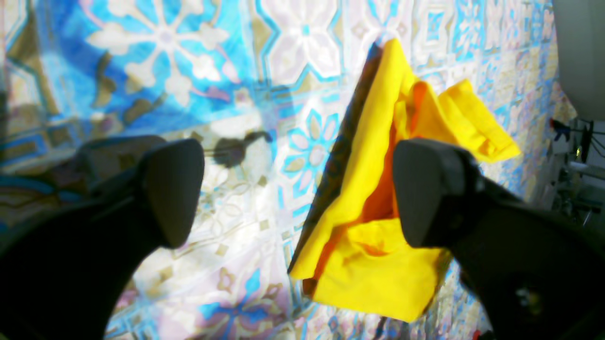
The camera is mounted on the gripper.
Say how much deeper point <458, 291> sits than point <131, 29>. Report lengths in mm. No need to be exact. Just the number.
386

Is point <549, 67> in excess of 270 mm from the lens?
yes

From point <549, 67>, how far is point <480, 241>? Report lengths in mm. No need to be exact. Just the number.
840

